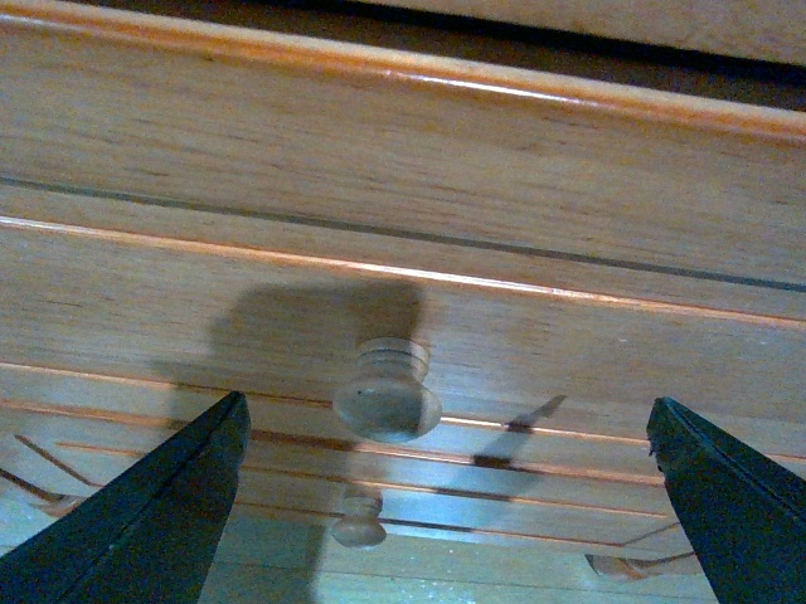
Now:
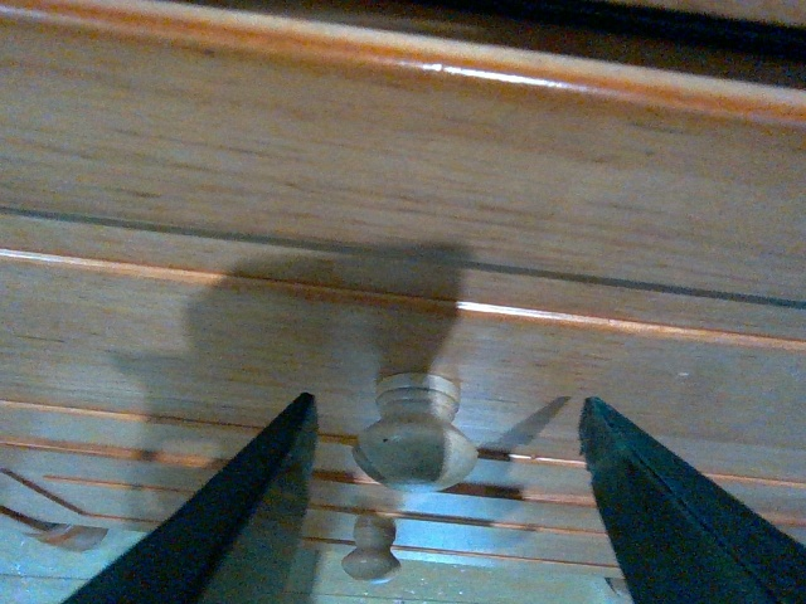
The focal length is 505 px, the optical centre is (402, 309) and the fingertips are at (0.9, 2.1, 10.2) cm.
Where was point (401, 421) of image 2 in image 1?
[373, 377]
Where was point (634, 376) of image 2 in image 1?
[580, 342]
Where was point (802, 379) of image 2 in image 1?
[725, 346]
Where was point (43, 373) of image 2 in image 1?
[61, 337]
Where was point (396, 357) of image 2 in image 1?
[371, 323]
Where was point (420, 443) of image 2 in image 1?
[390, 395]
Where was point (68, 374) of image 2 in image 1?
[85, 339]
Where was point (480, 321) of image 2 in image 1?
[439, 288]
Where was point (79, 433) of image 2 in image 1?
[94, 399]
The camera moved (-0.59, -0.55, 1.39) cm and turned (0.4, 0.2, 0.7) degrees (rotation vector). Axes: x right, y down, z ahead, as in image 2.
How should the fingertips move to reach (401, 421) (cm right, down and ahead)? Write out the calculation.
Same point in image 1: (373, 377)
Lens distortion: small
Without the rotation = (373, 377) rotated by (-0.4, -0.2, -0.7) degrees = (372, 381)
Disparity in y = 381 − 421 = -40 px
Pixels from centre = 381 − 309 = 72 px
Depth = (focal length × move down − pixels from centre × move ahead) / disparity = (505 × (-0.55) − 72 × 1.39) / (-40) = (-277.75 − 100.08) / (-40) = -377.83 / (-40) = 9.4 cm
Right of the camera = (x − centre x) × depth / focal length = (401 − 402) × 9.4 / 505 = 0.0 cm
Down from the camera = (y − centre y) × depth / focal length = (421 − 309) × 9.4 / 505 = 2.1 cm
Offset = (right, down, depth) − fingertips = (0.0, 2.1, 9.4) − (0.9, 2.1, 10.2) = (-0.9, 0.0, -0.8) cm
If I closed now, would that point be between the fingertips? yes
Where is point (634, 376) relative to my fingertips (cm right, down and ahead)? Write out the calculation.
Same point in image 1: (580, 342)
Lens distortion: small
Without the rotation = (580, 342) rotated by (-0.4, -0.2, -0.7) degrees = (579, 343)
Disparity in x = 579 − 634 = -55 px
Pixels from centre = 579 − 402 = 177 px
Depth = (focal length × move right − pixels from centre × move ahead) / disparity = (505 × (-0.59) − 177 × 1.39) / (-55) = (-297.95 − 246.03) / (-55) = -543.98 / (-55) = 9.9 cm
Right of the camera = (x − centre x) × depth / focal length = (634 − 402) × 9.9 / 505 = 4.5 cm
Down from the camera = (y − centre y) × depth / focal length = (376 − 309) × 9.9 / 505 = 1.3 cm
Offset = (right, down, depth) − fingertips = (4.5, 1.3, 9.9) − (0.9, 2.1, 10.2) = (3.6, -0.8, -0.3) cm
If I closed now, would that point be between the fingertips? maybe
